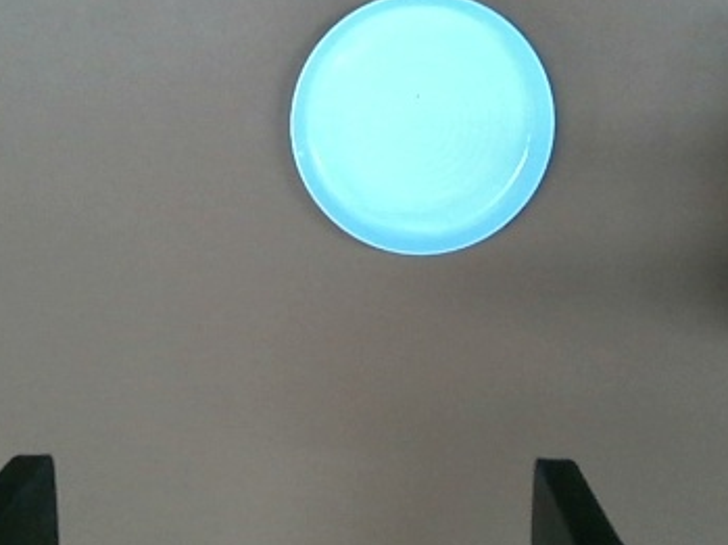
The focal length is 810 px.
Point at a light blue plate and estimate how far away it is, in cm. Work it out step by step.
Pixel: (426, 120)
Opposite edges: (290, 124), (555, 124)
Apparent size = 555 - 290 = 265 px
True size ≈ 18.8 cm
Depth = focal length × true size / apparent size = 810 × 18.8 / 265 = 57.5 cm
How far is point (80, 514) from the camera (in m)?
0.656
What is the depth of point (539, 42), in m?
0.580
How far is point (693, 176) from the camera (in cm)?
59.0
